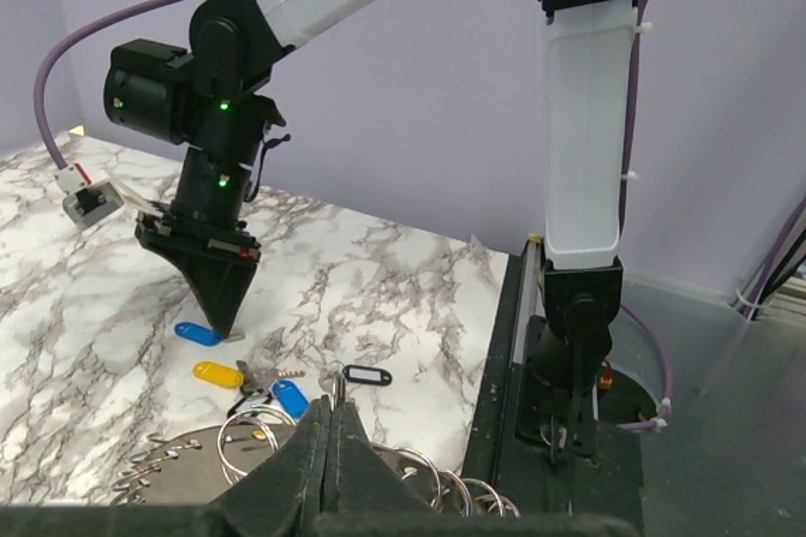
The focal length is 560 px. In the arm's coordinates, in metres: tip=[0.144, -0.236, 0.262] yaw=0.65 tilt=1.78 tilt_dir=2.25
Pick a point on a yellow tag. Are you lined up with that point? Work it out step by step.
Yellow tag: at (214, 373)
Going straight down, the gripper lands: below the picture
Offset right in the picture ≈ -0.094 m
Offset up in the picture ≈ 0.273 m
Picture right, in the arm's axes = (cos(yaw), sin(yaw)) = (cos(0.65), sin(0.65)) = (0.796, 0.605)
Picture up, in the arm's axes = (-sin(yaw), cos(yaw)) = (-0.605, 0.796)
Move = offset right * picture right + offset up * picture up = -0.094 * (0.796, 0.605) + 0.273 * (-0.605, 0.796) = (-0.240, 0.160) m
Target = tip + move = (0.144, -0.236) + (-0.240, 0.160) = (-0.096, -0.076) m
Length of the move = sqrt((-0.240)^2 + 0.160^2) = 0.288 m
Lined up (within 0.02 m)? 0.288 >= 0.02, so no
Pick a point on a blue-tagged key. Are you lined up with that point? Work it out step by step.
Blue-tagged key: at (291, 399)
Going straight down, the gripper lands: below the picture
Offset right in the picture ≈ -0.022 m
Offset up in the picture ≈ 0.250 m
Picture right, in the arm's axes = (cos(yaw), sin(yaw)) = (cos(0.65), sin(0.65)) = (0.796, 0.605)
Picture up, in the arm's axes = (-sin(yaw), cos(yaw)) = (-0.605, 0.796)
Move = offset right * picture right + offset up * picture up = -0.022 * (0.796, 0.605) + 0.250 * (-0.605, 0.796) = (-0.169, 0.186) m
Target = tip + move = (0.144, -0.236) + (-0.169, 0.186) = (-0.025, -0.050) m
Length of the move = sqrt((-0.169)^2 + 0.186^2) = 0.251 m
Lined up (within 0.02 m)? 0.251 >= 0.02, so no
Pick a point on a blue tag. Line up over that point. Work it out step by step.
Blue tag: at (188, 331)
Going straight down, the gripper lands: below the picture
Offset right in the picture ≈ -0.129 m
Offset up in the picture ≈ 0.327 m
Picture right, in the arm's axes = (cos(yaw), sin(yaw)) = (cos(0.65), sin(0.65)) = (0.796, 0.605)
Picture up, in the arm's axes = (-sin(yaw), cos(yaw)) = (-0.605, 0.796)
Move = offset right * picture right + offset up * picture up = -0.129 * (0.796, 0.605) + 0.327 * (-0.605, 0.796) = (-0.301, 0.182) m
Target = tip + move = (0.144, -0.236) + (-0.301, 0.182) = (-0.157, -0.054) m
Length of the move = sqrt((-0.301)^2 + 0.182^2) = 0.352 m
Lined up to begin with (within 0.02 m)? 0.352 >= 0.02, so no
